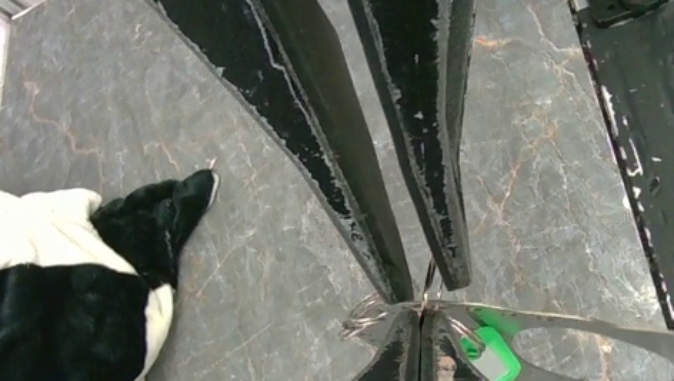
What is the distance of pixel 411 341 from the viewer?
0.121m

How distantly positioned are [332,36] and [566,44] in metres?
0.436

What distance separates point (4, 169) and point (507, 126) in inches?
24.70

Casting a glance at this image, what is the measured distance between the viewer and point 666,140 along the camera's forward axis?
432mm

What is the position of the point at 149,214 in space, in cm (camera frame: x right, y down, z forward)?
(-17.4, 2.5, 61.8)

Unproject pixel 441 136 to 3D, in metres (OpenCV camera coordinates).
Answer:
(0.018, -0.009, 0.105)

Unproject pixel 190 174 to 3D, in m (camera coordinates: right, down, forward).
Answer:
(-0.145, -0.014, 0.662)

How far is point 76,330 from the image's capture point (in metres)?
0.504

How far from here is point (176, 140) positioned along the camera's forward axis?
69.0 cm

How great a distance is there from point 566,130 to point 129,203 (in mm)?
412

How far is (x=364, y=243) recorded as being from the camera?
0.387 feet

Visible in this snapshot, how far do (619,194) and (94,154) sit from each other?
572 mm

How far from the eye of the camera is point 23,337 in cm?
48.2

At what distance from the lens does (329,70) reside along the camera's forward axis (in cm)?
11.5

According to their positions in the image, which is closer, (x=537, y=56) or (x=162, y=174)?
(x=537, y=56)

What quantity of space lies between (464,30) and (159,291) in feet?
1.632

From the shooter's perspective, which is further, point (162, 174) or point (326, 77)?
point (162, 174)

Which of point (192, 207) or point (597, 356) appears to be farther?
point (192, 207)

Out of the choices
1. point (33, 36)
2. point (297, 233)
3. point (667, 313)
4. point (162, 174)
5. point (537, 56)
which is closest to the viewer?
point (667, 313)

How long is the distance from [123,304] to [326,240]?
0.175 m

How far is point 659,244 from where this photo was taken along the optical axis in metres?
0.408

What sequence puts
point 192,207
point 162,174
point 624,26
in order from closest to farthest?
point 624,26 < point 192,207 < point 162,174

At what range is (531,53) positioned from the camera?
0.517 meters
